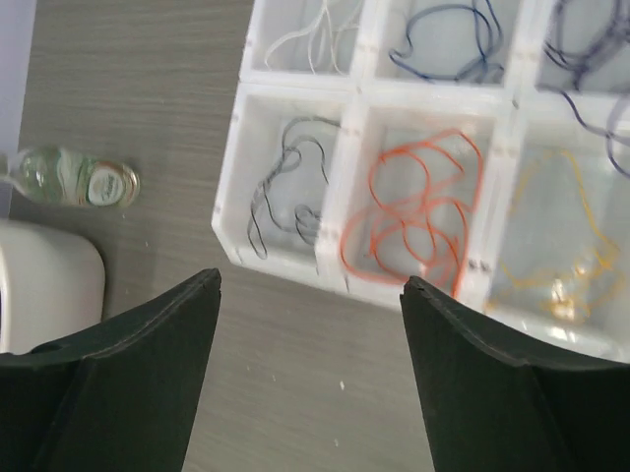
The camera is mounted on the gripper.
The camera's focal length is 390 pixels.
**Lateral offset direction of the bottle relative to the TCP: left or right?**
left

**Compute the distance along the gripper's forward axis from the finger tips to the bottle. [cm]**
22.1

